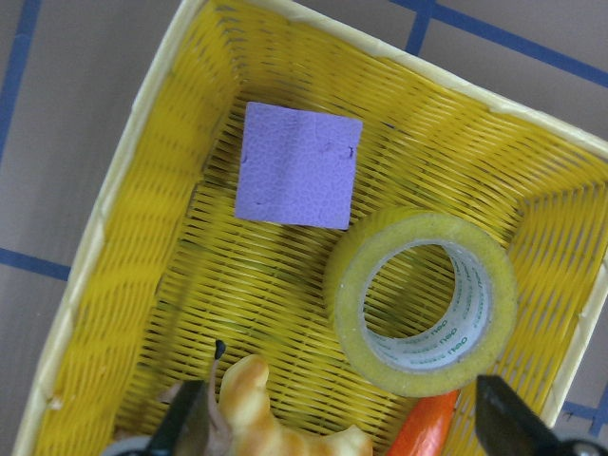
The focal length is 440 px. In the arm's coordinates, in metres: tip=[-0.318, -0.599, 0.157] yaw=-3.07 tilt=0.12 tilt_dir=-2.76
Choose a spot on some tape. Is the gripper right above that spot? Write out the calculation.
Tape: at (435, 361)
Going straight down, the gripper lands at: (300, 295)
Gap right in the image: about 0.081 m
Gap up in the image: about -0.037 m
Image right, in the arm's axes = (cos(yaw), sin(yaw)) = (cos(-3.07), sin(-3.07)) = (-0.997, -0.072)
Image up, in the arm's axes = (-sin(yaw), cos(yaw)) = (0.072, -0.997)
Move = gap right * image right + gap up * image up = 0.081 * (-0.997, -0.072) + (-0.037) * (0.072, -0.997) = (-0.083, 0.031) m
Goal = tip + move = (-0.318, -0.599) + (-0.083, 0.031) = (-0.401, -0.568) m
Length of the move = sqrt((-0.083)^2 + 0.031^2) = 0.089 m
Lined up (within 0.02 m)? 0.089 >= 0.02, so no
